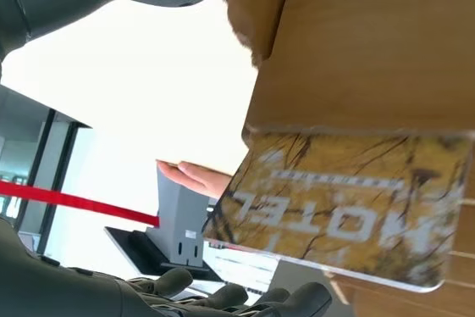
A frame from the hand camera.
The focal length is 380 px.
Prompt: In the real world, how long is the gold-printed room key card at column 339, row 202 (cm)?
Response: It's 5.6 cm long.

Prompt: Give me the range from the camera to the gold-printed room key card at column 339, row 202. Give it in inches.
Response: The gold-printed room key card at column 339, row 202 sits about 3.4 in away.

